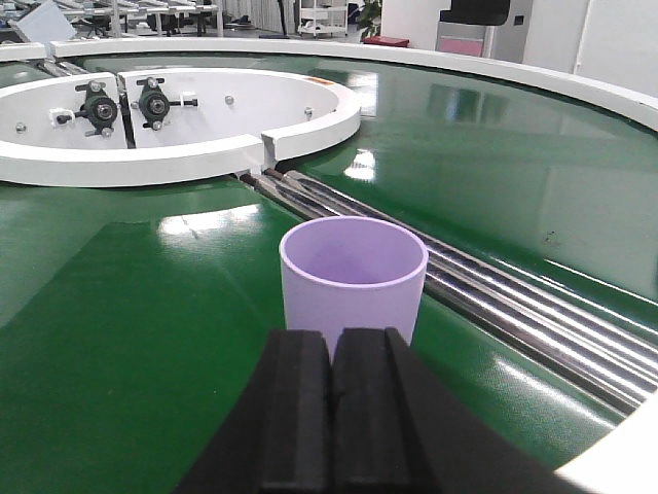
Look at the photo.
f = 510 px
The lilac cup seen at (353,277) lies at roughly 31.0 centimeters from the camera.
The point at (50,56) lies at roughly 137.9 centimeters from the camera.
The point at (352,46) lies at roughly 151.3 centimeters from the camera.
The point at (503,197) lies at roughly 59.6 centimeters from the camera.
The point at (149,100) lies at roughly 103.0 centimeters from the camera.
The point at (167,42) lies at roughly 152.1 centimeters from the camera.
